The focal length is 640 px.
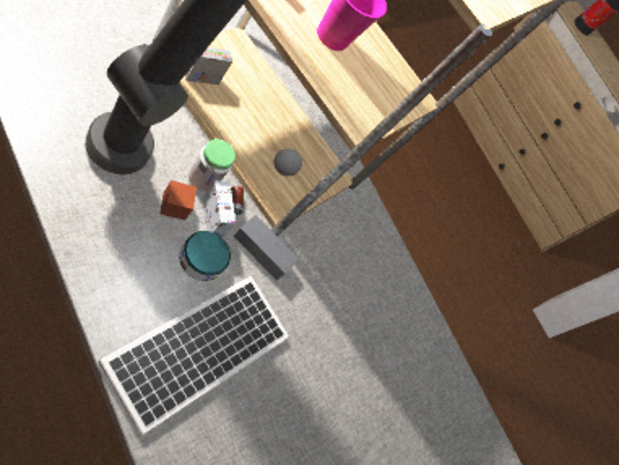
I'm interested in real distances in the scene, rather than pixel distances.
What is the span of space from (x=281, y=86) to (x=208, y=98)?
0.187 m

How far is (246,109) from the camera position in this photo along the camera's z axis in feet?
4.368

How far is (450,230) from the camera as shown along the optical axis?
8.907 feet

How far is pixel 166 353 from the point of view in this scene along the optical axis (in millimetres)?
1045

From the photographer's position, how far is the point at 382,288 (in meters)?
1.328

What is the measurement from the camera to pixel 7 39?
1.157m

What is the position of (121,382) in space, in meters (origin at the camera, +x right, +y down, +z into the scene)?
(-0.283, 0.225, 0.998)

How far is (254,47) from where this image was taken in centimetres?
141.6

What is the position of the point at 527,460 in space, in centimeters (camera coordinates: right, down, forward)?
(80.8, 84.4, 239.6)

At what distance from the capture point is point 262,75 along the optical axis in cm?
139.3

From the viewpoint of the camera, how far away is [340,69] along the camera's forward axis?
42.10 inches

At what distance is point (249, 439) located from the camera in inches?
42.10

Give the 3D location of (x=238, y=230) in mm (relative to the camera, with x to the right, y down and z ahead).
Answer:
(-134, -6, 1222)

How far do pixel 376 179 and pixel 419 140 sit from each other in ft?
1.244
